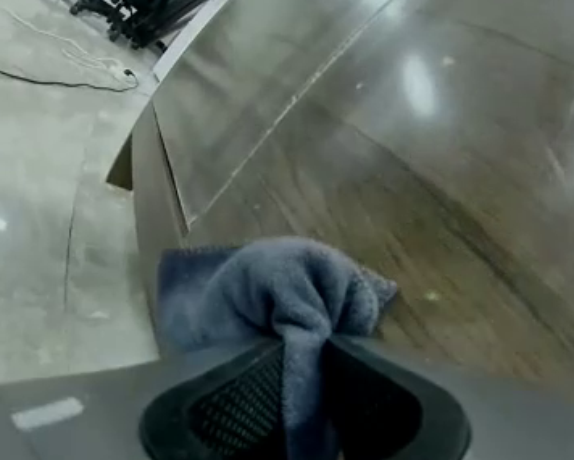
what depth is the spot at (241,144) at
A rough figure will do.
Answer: 178mm
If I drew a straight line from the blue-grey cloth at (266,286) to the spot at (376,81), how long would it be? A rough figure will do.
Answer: 123mm
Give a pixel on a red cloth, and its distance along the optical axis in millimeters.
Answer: The camera can't see the red cloth from here.
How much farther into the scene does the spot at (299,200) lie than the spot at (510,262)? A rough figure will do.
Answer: 65mm
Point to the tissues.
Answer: I'd need a view that shows the tissues, and this one doesn't.
